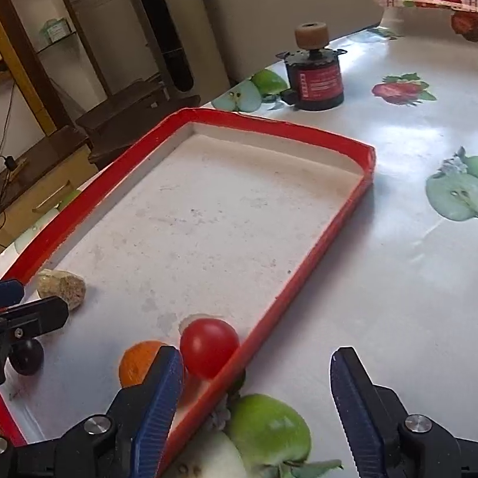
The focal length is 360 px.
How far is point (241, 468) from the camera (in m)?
0.16
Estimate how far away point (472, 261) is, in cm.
19.9
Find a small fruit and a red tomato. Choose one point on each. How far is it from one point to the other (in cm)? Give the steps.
Small fruit: pixel (138, 357), depth ≈ 17.5 cm
Red tomato: pixel (207, 341), depth ≈ 17.8 cm
Difference across the image ≈ 3.7 cm
Depth difference = 17.8 - 17.5 = 0.3 cm
Distance = √(difference across the image² + depth difference²) = √(3.7² + 0.3²) = 3.7 cm
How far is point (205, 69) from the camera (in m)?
1.80
